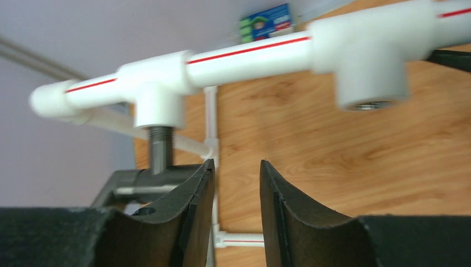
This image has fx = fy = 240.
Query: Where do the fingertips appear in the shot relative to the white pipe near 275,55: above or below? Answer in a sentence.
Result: In the shot, the fingertips are below the white pipe near 275,55.
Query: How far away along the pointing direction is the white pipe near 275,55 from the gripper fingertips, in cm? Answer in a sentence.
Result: For the fingertips to be even with the white pipe near 275,55, the arm must advance 5.6 cm.
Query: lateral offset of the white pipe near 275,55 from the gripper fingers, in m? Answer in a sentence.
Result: For the fingers to line up with the white pipe near 275,55, the hand should shift 0.024 m right.
